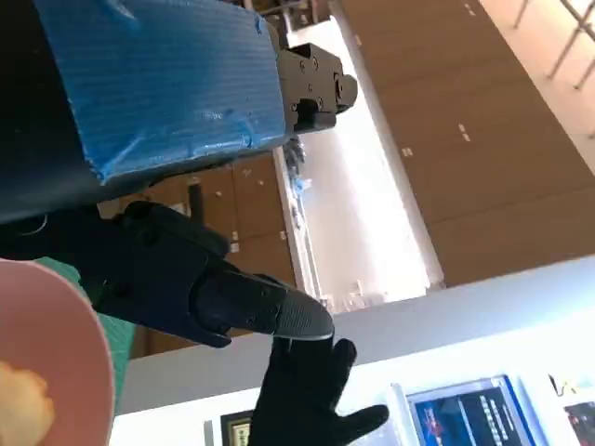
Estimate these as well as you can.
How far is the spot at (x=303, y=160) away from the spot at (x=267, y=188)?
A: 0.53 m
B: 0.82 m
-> A
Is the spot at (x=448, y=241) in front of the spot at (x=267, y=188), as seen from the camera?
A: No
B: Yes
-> B
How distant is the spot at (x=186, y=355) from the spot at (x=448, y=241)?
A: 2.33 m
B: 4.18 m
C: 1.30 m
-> C
